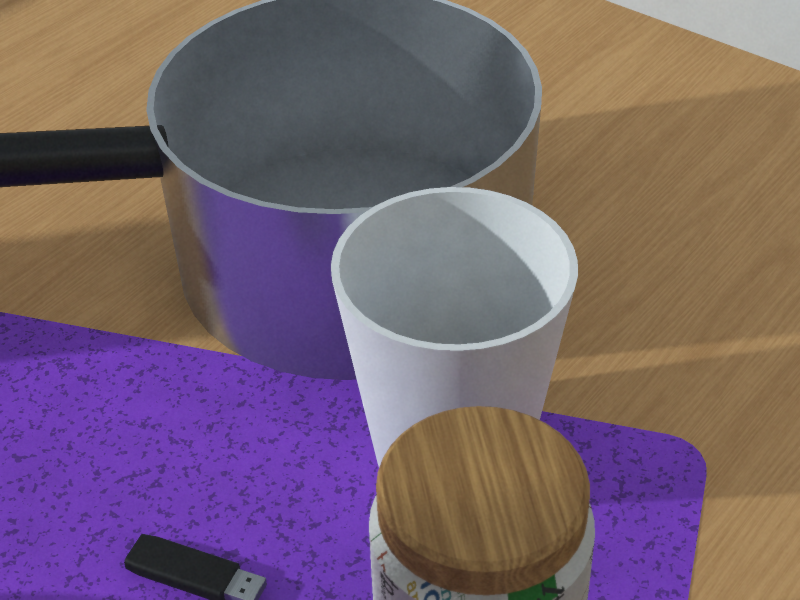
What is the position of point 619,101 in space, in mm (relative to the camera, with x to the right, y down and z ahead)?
(118, -107, 769)

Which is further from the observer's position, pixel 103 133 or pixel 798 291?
pixel 798 291

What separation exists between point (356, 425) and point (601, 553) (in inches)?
4.62

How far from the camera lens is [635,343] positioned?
632 mm

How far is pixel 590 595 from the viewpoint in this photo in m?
0.53

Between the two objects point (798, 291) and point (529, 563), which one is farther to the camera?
point (798, 291)

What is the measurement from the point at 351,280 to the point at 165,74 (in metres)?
0.16

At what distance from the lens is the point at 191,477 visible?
0.58m

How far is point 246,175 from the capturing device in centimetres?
71.8

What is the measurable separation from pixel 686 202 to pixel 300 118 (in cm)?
19.7

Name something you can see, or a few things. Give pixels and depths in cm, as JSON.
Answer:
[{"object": "cup", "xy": [452, 296], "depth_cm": 57.6}, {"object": "jar", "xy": [481, 511], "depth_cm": 40.9}]

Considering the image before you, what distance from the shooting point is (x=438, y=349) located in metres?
0.48

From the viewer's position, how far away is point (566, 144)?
74.1 cm

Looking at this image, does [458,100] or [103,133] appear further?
[458,100]

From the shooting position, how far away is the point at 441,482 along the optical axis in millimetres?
417

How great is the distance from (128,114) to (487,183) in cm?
27.2

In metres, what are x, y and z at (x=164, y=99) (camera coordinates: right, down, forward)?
(-0.104, -0.089, 0.632)

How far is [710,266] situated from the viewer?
66.9 cm
